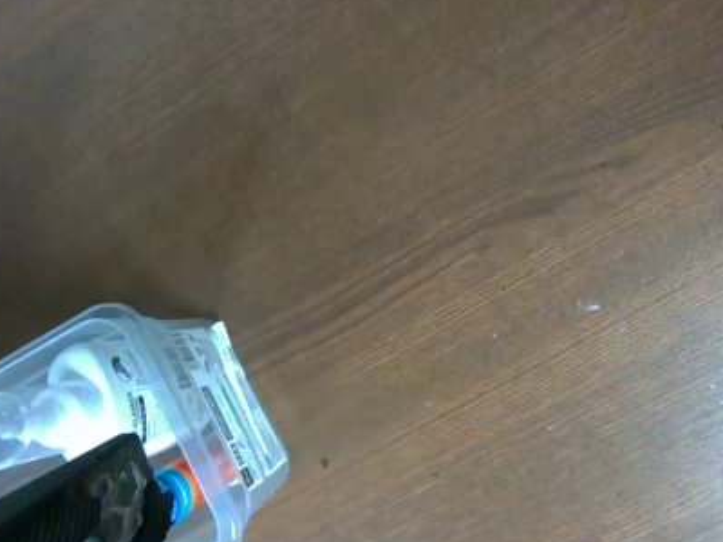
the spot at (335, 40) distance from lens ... 0.361 m.
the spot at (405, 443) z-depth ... 0.348 m.
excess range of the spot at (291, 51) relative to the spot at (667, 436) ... 0.059 m.
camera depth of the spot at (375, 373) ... 0.353 m.
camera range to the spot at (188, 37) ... 0.387 m.
